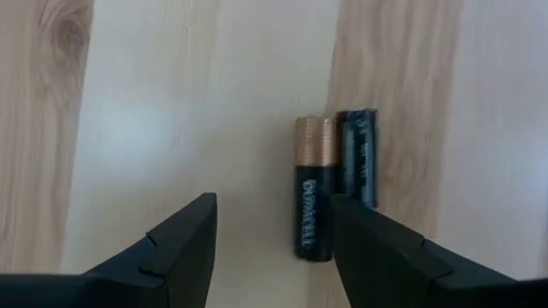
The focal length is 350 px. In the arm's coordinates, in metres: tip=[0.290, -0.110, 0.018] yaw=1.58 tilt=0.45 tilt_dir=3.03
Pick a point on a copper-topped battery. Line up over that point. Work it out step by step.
Copper-topped battery: pixel (313, 202)
Spot straight below the gripper: (269, 210)
Gap right in the picture ≈ 0.013 m
Gap up in the picture ≈ 0.004 m
Picture right, in the arm's axes = (cos(yaw), sin(yaw)) = (cos(1.58), sin(1.58)) = (-0.009, 1.000)
Picture up, in the arm's axes = (-sin(yaw), cos(yaw)) = (-1.000, -0.009)
Move = gap right · picture right + gap up · picture up = 0.013 · (-0.009, 1.000) + 0.004 · (-1.000, -0.009) = (-0.004, 0.013) m
Goal = tip + move = (0.290, -0.110) + (-0.004, 0.013) = (0.286, -0.097) m
Distance to move = √((-0.004)² + 0.013²) = 0.014 m
Lined up already (within 0.02 m)? 0.014 < 0.02, so yes
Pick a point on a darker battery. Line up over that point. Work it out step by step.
Darker battery: pixel (358, 158)
Spot straight below the gripper: (269, 210)
Gap right in the picture ≈ 0.027 m
Gap up in the picture ≈ 0.018 m
Picture right, in the arm's axes = (cos(yaw), sin(yaw)) = (cos(1.58), sin(1.58)) = (-0.009, 1.000)
Picture up, in the arm's axes = (-sin(yaw), cos(yaw)) = (-1.000, -0.009)
Move = gap right · picture right + gap up · picture up = 0.027 · (-0.009, 1.000) + 0.018 · (-1.000, -0.009) = (-0.018, 0.027) m
Goal = tip + move = (0.290, -0.110) + (-0.018, 0.027) = (0.272, -0.083) m
Distance to move = √((-0.018)² + 0.027²) = 0.032 m
Lined up already (within 0.02 m)? 0.032 ≥ 0.02, so no
